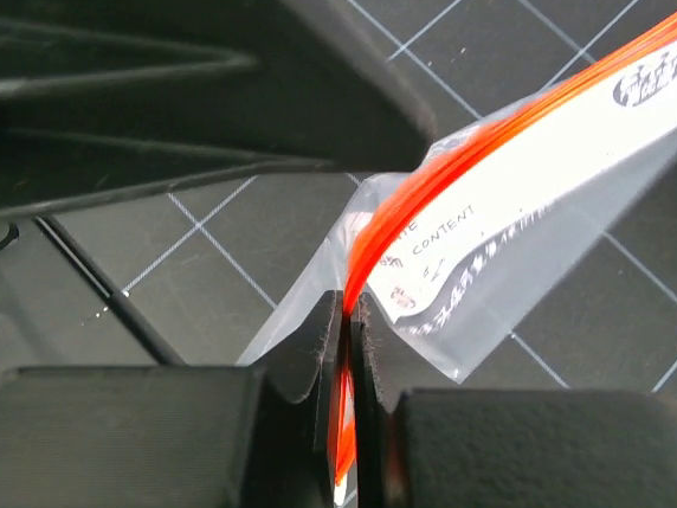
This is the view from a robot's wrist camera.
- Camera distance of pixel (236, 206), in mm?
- 346 mm from the camera.
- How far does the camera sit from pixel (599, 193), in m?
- Close to 0.349 m.
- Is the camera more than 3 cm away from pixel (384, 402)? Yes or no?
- yes
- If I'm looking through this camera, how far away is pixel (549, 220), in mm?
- Roughly 345 mm from the viewpoint.
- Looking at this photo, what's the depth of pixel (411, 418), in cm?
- Somewhere near 4.3 cm.
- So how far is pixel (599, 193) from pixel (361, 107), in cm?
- Close to 33.9 cm.
